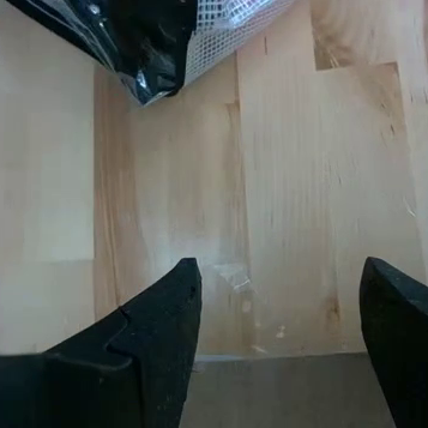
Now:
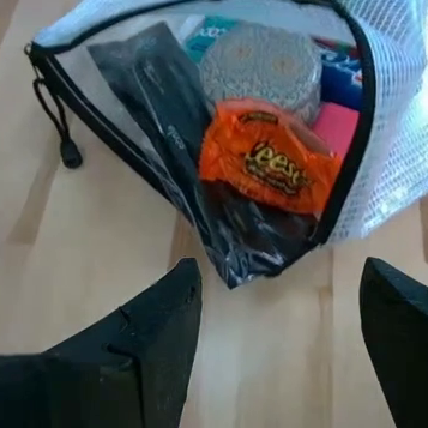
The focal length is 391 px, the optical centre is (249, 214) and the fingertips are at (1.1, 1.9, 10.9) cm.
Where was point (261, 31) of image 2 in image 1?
out of view
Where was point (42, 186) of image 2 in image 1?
out of view
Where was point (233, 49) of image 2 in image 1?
out of view
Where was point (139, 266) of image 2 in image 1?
[67, 117]
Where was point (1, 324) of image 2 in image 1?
out of view
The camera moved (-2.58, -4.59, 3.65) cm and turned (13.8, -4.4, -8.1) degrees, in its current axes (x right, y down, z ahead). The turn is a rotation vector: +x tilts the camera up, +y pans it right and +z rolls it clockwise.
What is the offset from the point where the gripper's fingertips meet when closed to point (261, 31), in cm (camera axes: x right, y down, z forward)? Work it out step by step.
Same point in image 1: out of view, so can't triangulate
Depth by eye ≈ 19.4 cm
Right of the camera = (x − centre x) × depth ÷ focal length = (261 − 249) × 19.4 ÷ 391 = 0.6 cm
Down from the camera = (y − centre y) × depth ÷ focal length = (31 − 214) × 19.4 ÷ 391 = -9.1 cm
From the fingertips = (right, down, depth) − fingertips = (0.6, -9.1, 19.4) − (1.1, 1.9, 10.9) = (-0.5, -11.0, 8.5) cm
Between the fingers? no
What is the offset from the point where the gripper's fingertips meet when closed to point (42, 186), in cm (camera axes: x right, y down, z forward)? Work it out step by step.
Same point in image 1: out of view, so can't triangulate
Depth by eye ≈ 26.3 cm
Right of the camera = (x − centre x) × depth ÷ focal length = (42 − 249) × 26.3 ÷ 391 = -13.9 cm
Down from the camera = (y − centre y) × depth ÷ focal length = (186 − 214) × 26.3 ÷ 391 = -1.9 cm
From the fingertips = (right, down, depth) − fingertips = (-13.9, -1.9, 26.3) − (1.1, 1.9, 10.9) = (-15.0, -3.8, 15.4) cm
Between the fingers? no
